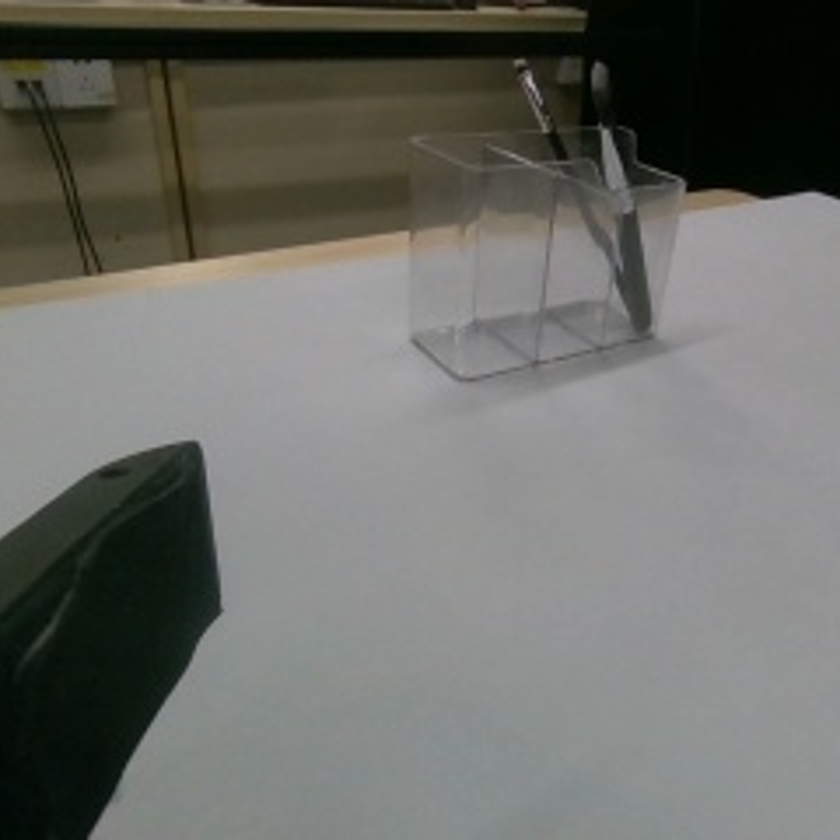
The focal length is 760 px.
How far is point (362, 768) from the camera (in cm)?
18.9
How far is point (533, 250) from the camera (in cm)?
34.1
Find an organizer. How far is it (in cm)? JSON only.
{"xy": [540, 246], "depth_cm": 34.3}
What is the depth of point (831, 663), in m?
0.23
